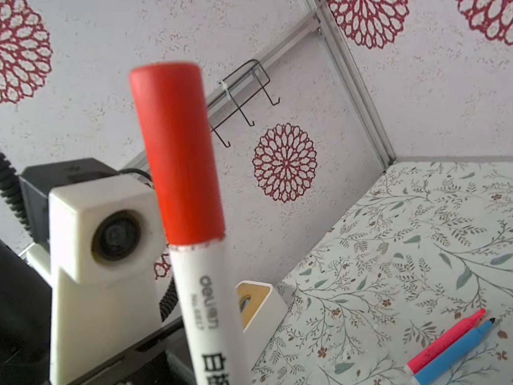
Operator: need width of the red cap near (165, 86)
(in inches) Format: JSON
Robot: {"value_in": 0.6}
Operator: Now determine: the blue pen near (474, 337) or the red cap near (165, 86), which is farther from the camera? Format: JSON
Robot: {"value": "blue pen"}
